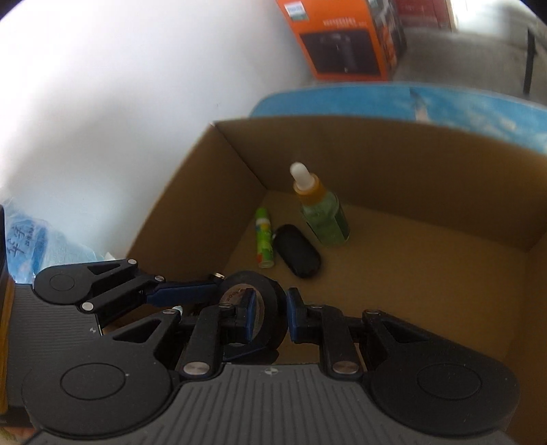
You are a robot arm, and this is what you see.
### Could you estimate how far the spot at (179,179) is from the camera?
Maybe 20.7 centimeters.

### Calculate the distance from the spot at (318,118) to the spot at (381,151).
Roughly 4.7 centimeters in a straight line.

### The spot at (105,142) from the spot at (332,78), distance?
roughly 106.2 centimeters

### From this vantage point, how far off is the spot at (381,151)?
About 15.1 centimeters from the camera.

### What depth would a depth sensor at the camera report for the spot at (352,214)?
23.0 centimeters, roughly.

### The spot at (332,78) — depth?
The camera is 109.1 centimeters from the spot at (332,78).

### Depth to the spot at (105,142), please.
Looks like 61.0 centimeters.

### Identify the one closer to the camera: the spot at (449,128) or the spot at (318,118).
The spot at (449,128) is closer.

